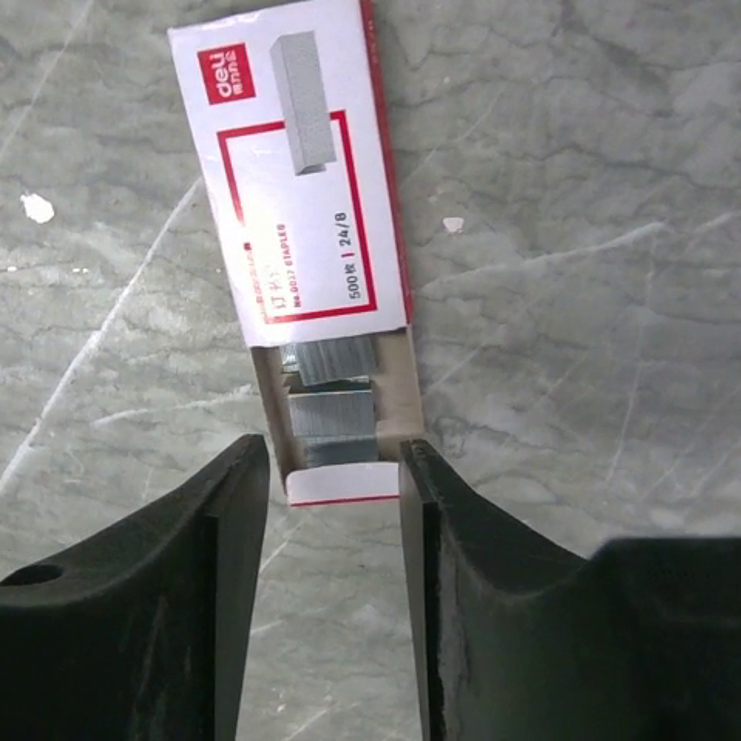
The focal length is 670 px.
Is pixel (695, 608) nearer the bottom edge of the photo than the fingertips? yes
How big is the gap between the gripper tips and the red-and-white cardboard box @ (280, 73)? 79 mm
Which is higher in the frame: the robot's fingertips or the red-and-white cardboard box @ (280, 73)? the red-and-white cardboard box @ (280, 73)
